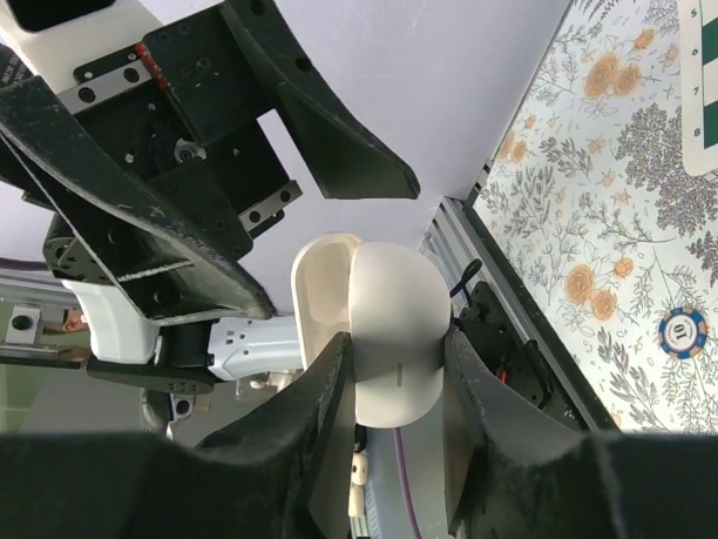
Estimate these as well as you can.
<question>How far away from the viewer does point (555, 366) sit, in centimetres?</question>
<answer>49.5cm</answer>
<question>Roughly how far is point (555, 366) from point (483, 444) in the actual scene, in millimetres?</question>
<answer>473mm</answer>
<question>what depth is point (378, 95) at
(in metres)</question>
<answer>0.706m</answer>
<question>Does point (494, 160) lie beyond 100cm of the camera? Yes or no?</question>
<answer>No</answer>
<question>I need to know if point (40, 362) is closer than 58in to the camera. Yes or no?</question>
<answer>Yes</answer>
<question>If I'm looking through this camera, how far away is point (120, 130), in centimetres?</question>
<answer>22.5cm</answer>
